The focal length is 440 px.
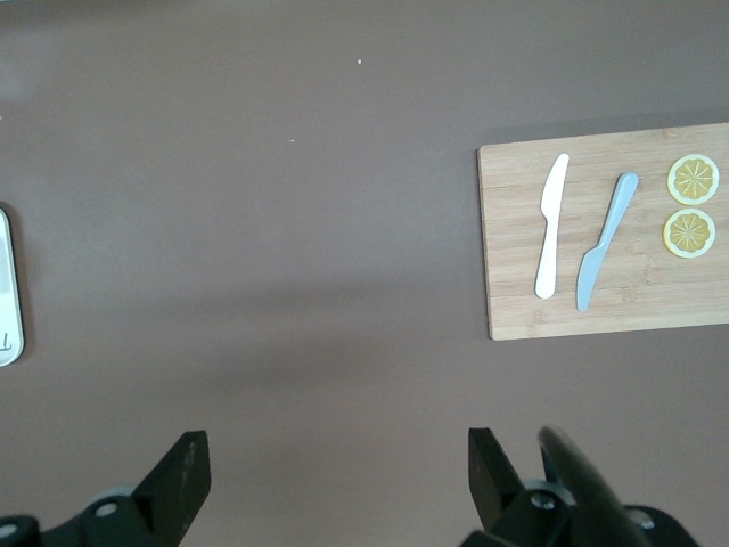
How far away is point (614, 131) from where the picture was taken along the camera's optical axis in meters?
0.530

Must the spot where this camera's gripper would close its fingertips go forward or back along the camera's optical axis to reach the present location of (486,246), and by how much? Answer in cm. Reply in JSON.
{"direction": "forward", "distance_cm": 37.4}

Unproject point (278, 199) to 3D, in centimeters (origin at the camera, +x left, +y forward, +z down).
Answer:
(11.2, 55.8, -9.5)

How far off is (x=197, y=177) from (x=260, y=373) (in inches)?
10.43

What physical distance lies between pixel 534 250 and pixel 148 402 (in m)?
0.538

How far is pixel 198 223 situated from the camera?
565mm

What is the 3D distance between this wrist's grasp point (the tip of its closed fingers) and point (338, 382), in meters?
0.415

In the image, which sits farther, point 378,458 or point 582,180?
point 378,458

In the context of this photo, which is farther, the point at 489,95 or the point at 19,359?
the point at 19,359

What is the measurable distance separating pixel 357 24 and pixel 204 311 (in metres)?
0.409

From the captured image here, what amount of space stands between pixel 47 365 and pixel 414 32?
64.6 centimetres

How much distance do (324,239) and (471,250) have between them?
0.605ft

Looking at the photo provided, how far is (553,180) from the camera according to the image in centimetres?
52.3

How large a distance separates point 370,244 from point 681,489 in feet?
1.658

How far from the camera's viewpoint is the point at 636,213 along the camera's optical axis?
52.4 centimetres

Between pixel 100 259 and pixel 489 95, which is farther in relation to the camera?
pixel 100 259

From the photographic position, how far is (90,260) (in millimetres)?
576

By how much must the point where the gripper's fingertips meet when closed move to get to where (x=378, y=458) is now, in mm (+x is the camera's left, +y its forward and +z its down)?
(-26, 412, 180)

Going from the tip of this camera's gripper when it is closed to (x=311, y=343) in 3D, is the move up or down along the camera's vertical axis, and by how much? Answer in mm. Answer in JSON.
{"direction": "down", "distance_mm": 28}

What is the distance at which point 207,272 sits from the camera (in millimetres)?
569

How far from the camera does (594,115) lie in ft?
1.740

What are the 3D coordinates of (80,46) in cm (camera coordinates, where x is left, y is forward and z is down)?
(36.5, 55.6, -29.2)

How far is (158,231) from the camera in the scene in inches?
22.40

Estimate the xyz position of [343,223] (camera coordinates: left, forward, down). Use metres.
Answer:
(0.030, 0.556, -0.065)

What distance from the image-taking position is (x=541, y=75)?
530mm
